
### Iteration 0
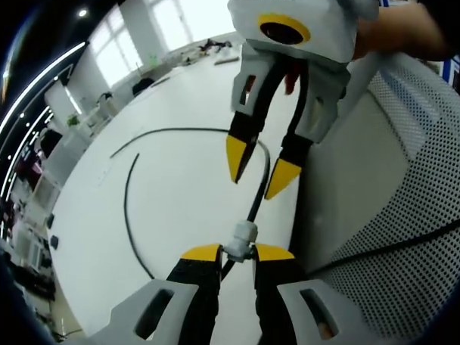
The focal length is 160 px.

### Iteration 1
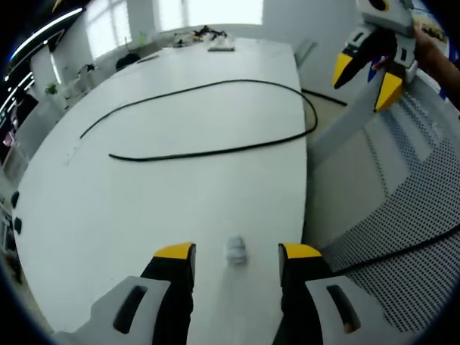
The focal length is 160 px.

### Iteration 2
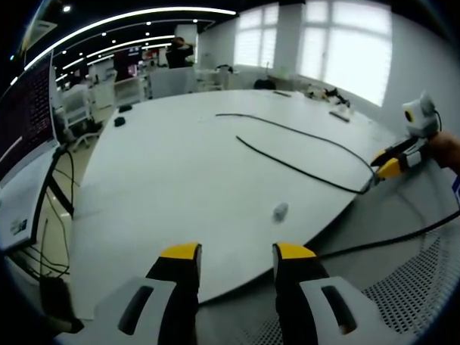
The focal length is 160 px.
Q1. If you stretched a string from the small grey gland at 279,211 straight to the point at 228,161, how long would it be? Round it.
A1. Approximately 20 centimeters.

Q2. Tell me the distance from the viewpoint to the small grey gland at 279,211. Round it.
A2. The depth is 29 centimeters.

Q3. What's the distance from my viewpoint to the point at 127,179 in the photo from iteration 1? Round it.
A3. The depth is 24 centimeters.

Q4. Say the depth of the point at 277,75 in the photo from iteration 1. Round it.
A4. Roughly 51 centimeters.

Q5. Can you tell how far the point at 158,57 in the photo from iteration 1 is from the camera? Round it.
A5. The camera is 82 centimeters from the point at 158,57 in the photo from iteration 1.

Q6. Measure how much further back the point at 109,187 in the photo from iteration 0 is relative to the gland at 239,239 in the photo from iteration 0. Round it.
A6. That's about 27 centimeters.

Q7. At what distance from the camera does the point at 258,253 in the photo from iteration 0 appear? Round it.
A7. I'd say 9 centimeters.

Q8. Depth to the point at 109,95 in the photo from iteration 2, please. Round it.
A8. Close to 332 centimeters.

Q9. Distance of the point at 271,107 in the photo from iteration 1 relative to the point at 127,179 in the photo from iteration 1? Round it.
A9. Best guess: 35 centimeters.

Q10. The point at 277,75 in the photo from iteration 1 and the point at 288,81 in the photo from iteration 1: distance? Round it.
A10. Best guess: 7 centimeters.

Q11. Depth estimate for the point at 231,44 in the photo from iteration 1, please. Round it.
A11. Depth: 95 centimeters.

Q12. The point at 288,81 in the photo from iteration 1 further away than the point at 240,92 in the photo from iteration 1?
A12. yes

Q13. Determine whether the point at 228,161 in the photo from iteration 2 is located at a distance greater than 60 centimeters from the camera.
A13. no

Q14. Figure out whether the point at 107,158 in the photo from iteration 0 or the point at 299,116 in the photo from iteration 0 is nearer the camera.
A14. The point at 299,116 in the photo from iteration 0, I think.

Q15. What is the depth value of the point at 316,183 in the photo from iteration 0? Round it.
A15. Approximately 23 centimeters.

